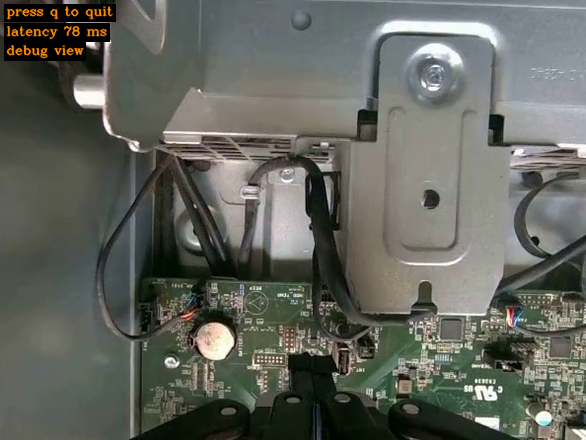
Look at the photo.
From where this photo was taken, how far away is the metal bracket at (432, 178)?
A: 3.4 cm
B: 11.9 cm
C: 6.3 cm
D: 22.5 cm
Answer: B
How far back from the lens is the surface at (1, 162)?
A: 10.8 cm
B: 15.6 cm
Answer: A
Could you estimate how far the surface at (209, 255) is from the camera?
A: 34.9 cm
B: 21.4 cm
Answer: B
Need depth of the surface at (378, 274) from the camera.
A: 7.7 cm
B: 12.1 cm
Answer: B
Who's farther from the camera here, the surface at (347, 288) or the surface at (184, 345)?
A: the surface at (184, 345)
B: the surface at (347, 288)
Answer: A
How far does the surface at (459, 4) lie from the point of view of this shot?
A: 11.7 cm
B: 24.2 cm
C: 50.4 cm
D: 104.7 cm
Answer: A
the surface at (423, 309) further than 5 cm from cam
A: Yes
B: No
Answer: A
